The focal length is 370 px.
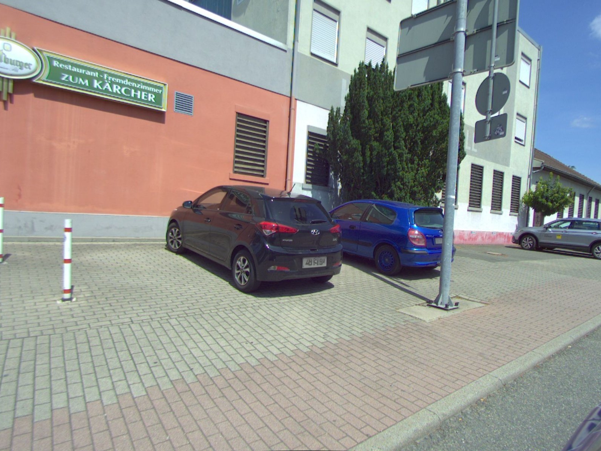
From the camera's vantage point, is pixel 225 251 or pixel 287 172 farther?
pixel 287 172

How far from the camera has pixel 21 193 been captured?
6.97 m

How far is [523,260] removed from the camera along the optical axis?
11.3 meters

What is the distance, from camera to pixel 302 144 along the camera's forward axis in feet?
36.0

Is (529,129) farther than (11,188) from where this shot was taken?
Yes

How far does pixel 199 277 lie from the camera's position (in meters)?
5.90

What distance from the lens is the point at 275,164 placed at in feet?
34.1

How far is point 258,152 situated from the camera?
33.1ft

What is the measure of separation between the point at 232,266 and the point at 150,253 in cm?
221

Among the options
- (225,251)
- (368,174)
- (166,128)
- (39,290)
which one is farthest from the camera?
(368,174)

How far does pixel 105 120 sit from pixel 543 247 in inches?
767

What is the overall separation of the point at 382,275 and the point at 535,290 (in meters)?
2.82

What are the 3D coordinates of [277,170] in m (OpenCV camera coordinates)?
(-0.64, -1.49, 10.44)

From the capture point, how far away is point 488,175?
18.5 meters

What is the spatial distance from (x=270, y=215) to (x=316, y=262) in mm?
995

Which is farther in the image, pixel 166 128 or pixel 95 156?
pixel 166 128

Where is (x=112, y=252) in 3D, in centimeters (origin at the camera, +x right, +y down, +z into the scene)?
(-337, 47, 677)

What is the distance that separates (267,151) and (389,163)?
3296 mm

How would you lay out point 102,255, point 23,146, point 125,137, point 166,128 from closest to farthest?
point 102,255
point 23,146
point 125,137
point 166,128

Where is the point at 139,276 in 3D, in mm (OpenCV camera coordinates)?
(-2405, 742, 5660)

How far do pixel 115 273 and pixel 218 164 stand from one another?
4.37 meters

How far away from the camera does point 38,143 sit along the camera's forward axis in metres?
7.04

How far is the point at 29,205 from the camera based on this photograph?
23.1ft
